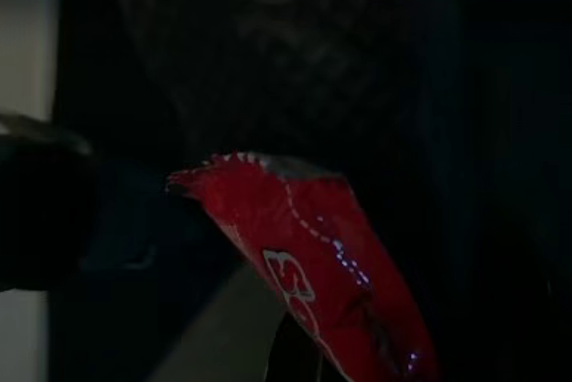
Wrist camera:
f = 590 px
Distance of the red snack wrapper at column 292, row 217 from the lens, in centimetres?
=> 5.7 cm.
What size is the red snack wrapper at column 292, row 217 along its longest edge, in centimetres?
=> 3.2 cm.
